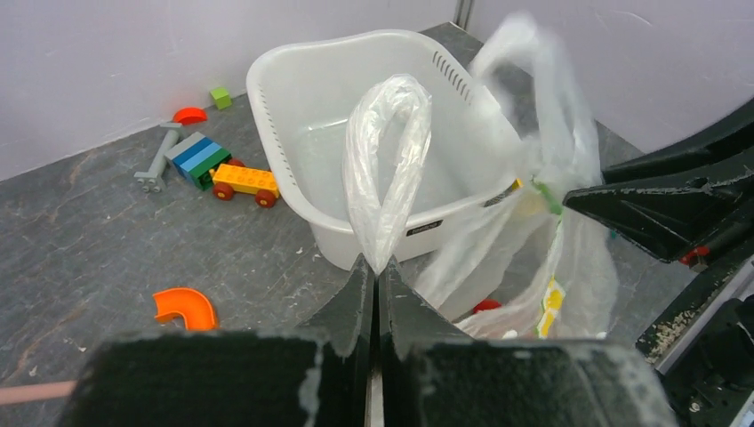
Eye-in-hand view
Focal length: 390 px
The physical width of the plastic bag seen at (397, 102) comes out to 1 inch.
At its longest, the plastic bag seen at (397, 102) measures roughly 2 inches.
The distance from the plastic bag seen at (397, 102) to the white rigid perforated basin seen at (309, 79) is 20 inches.
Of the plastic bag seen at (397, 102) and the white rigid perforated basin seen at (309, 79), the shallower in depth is the plastic bag.
